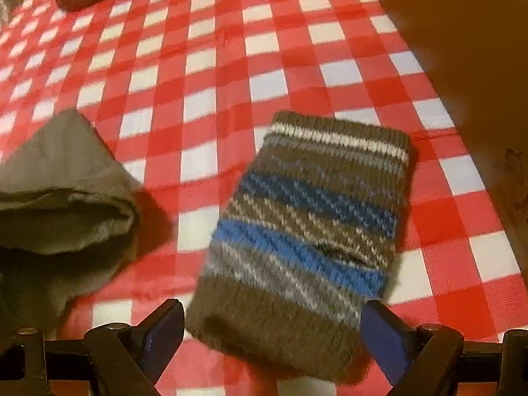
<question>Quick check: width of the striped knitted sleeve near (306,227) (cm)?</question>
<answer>9.4 centimetres</answer>
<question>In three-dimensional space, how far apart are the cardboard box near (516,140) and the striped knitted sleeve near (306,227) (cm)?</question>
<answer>11.0 centimetres</answer>
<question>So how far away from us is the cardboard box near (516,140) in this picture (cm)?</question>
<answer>15.9 centimetres</answer>
